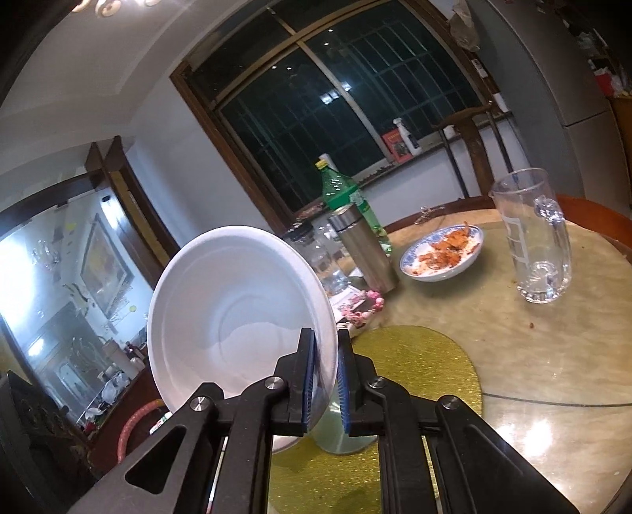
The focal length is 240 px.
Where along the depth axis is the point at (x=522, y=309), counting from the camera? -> about 237 millimeters
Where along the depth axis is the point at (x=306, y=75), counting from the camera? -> about 1378 millimeters
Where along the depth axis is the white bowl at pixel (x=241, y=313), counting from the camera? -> about 159 millimeters
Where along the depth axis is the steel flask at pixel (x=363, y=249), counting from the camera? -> about 457 millimeters
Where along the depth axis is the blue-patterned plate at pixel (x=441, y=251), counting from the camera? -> about 451 millimeters
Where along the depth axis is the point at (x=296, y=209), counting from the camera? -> about 1797 millimeters
